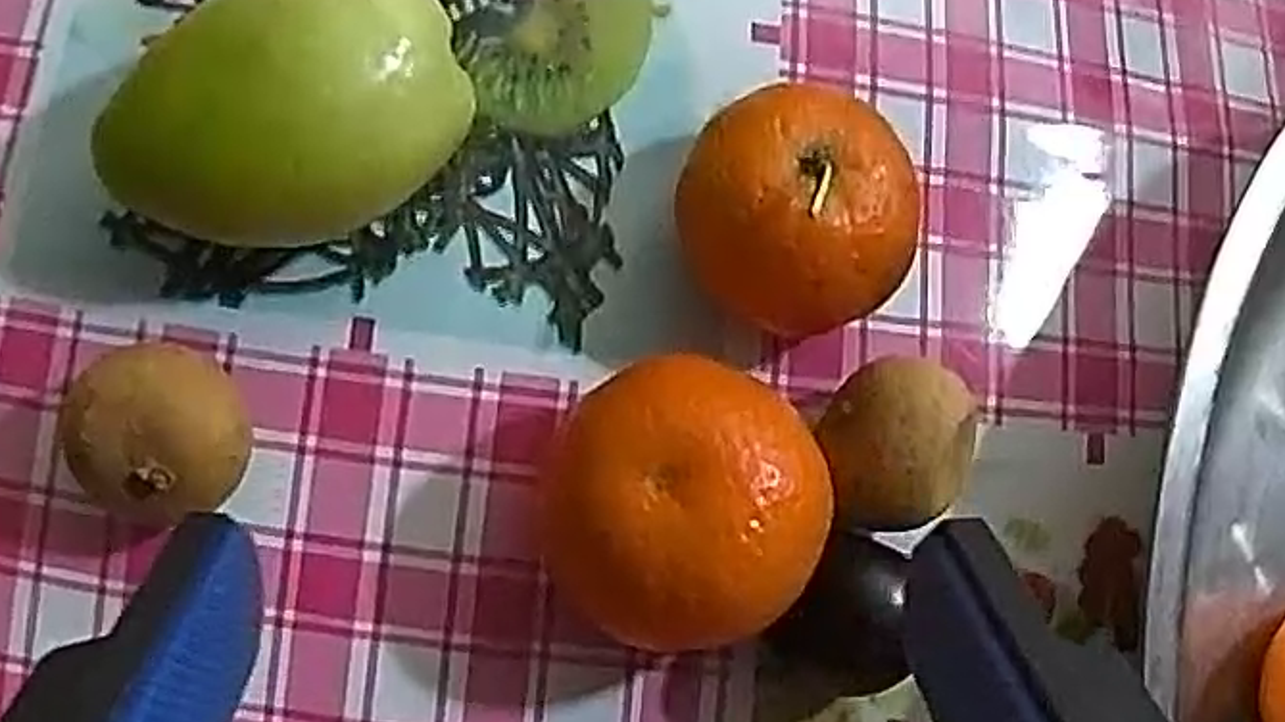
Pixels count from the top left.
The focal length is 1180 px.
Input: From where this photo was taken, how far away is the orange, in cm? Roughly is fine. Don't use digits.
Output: Fourteen centimetres.
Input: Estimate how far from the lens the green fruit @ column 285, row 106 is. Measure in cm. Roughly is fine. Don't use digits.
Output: Fifteen centimetres.
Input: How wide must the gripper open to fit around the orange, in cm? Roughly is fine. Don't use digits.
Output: Four centimetres.
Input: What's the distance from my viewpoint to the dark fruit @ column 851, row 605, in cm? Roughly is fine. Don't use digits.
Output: Fifteen centimetres.
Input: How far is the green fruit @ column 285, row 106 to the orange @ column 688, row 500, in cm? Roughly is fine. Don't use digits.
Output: Seven centimetres.
